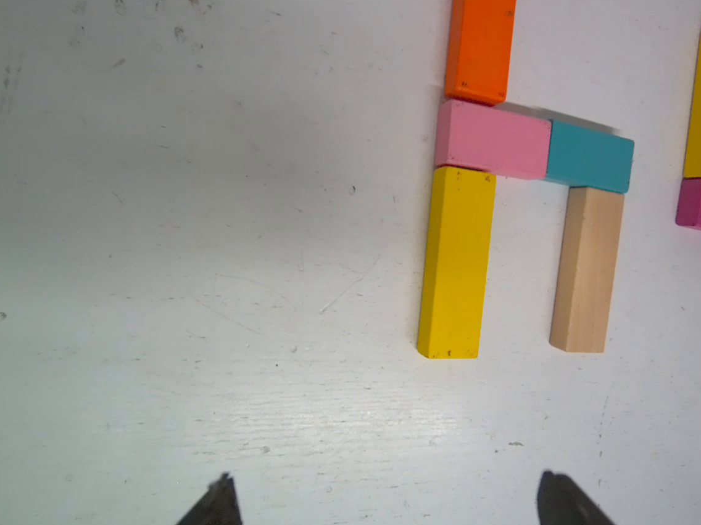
Is the pink block near (491, 140) less than 12 inches from the gripper's fingertips?
(1) Yes
(2) No
1
Fingertip proximity: the yellow block near (458, 222) or the orange block near (487, 91)?
(1) the yellow block
(2) the orange block
1
Which way must you shift to be aligned with the teal block near (590, 158): left or right?
(1) left
(2) right
2
